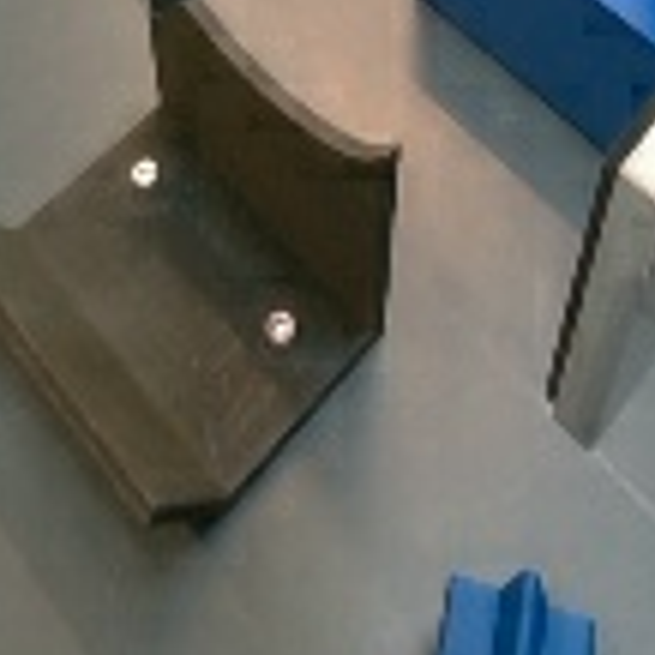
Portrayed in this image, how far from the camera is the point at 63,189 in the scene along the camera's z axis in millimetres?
362

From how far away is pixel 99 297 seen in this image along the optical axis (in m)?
0.34

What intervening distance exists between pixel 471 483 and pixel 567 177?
11.5 cm

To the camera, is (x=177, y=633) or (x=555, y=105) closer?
(x=177, y=633)

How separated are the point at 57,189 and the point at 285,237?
0.10m

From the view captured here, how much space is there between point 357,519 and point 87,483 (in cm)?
9.2

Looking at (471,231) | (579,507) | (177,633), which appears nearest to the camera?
(177,633)

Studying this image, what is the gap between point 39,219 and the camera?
356 mm

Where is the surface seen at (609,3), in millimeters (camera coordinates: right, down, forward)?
(106, -91, 350)

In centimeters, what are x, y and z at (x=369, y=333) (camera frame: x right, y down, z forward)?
(1.5, 0.2, 33.7)

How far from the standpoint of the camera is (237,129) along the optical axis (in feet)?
1.12

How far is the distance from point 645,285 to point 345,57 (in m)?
0.31

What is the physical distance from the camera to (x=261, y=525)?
1.020 ft

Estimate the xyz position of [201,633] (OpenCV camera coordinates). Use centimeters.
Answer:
(-4.0, 7.2, 29.5)

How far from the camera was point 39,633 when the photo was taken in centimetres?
29.4

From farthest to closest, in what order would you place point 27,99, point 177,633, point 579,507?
point 27,99 → point 579,507 → point 177,633

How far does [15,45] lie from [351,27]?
14.7 centimetres

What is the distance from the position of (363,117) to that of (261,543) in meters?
0.15

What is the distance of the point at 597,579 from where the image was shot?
30.4 centimetres

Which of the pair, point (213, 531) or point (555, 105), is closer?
point (213, 531)

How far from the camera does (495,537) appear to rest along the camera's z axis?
311mm

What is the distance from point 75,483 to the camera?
31.6 centimetres

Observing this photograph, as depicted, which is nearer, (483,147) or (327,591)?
(327,591)
